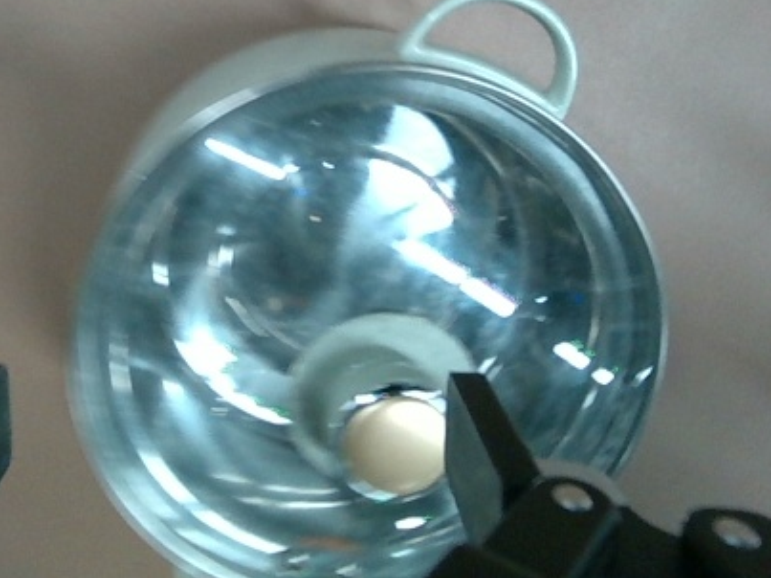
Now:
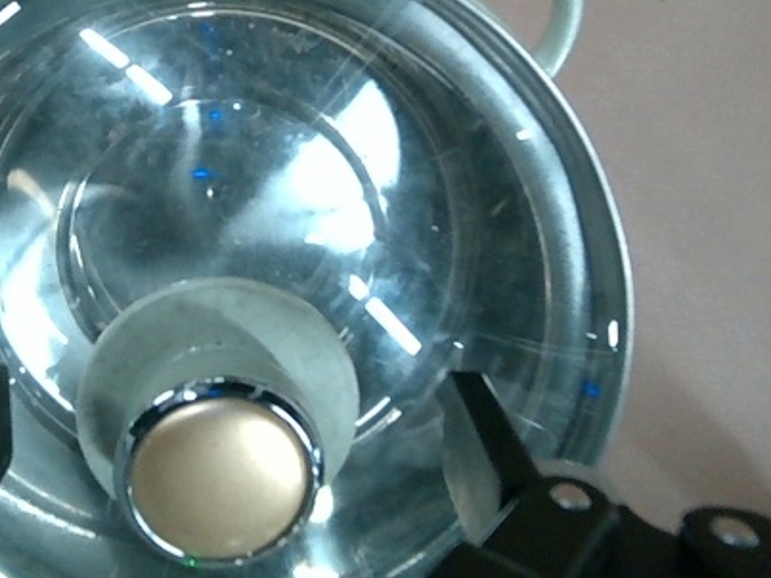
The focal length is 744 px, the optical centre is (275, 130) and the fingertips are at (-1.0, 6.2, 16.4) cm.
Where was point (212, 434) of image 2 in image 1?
[388, 420]
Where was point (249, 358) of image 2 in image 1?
[396, 366]
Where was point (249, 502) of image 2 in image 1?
[419, 457]
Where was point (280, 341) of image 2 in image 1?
[413, 349]
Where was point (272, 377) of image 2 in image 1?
[414, 376]
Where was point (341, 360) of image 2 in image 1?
[456, 350]
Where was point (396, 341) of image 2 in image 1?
[493, 311]
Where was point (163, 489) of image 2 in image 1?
[366, 461]
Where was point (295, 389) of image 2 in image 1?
[430, 378]
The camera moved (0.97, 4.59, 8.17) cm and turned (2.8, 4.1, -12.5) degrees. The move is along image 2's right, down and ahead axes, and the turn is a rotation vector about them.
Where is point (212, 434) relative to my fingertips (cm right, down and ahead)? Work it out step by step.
Same point in image 1: (388, 420)
Lens distortion: small
Corrected for the turn = (388, 420) rotated by (-2.8, -4.1, 12.5) degrees = (266, 473)
Disparity in x = 266 - 212 = 54 px
Pixels from centre = 266 - 275 = -9 px
Depth = (focal length * move right - pixels from centre * move ahead) / disparity = (744 * 0.97 - (-9) * 8.17) / 54 = (721.68 - (-73.53)) / 54 = 795.21 / 54 = 14.7 cm
Right of the camera = (x - centre x) * depth / focal length = (212 - 275) * 14.7 / 744 = -1.2 cm
Down from the camera = (y - centre y) * depth / focal length = (434 - 130) * 14.7 / 744 = 6.0 cm
Offset = (right, down, depth) - fingertips = (-1.2, 6.0, 14.7) - (-1.0, 6.2, 16.4) = (-0.2, -0.2, -1.7) cm
Between the fingers? yes
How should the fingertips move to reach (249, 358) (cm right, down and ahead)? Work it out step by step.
Same point in image 1: (396, 366)
Lens distortion: small
Corrected for the turn = (396, 366) rotated by (-2.8, -4.1, 12.5) degrees = (286, 420)
Disparity in y = 420 - 358 = 62 px
Pixels from centre = 420 - 130 = 290 px
Depth = (focal length * move down - pixels from centre * move ahead) / disparity = (744 * 4.59 - 290 * 8.17) / 62 = (3414.96 - 2369.3) / 62 = 1045.66 / 62 = 16.9 cm
Right of the camera = (x - centre x) * depth / focal length = (249 - 275) * 16.9 / 744 = -0.6 cm
Down from the camera = (y - centre y) * depth / focal length = (358 - 130) * 16.9 / 744 = 5.2 cm
Offset = (right, down, depth) - fingertips = (-0.6, 5.2, 16.9) - (-1.0, 6.2, 16.4) = (0.4, -1.0, 0.5) cm
Between the fingers? maybe
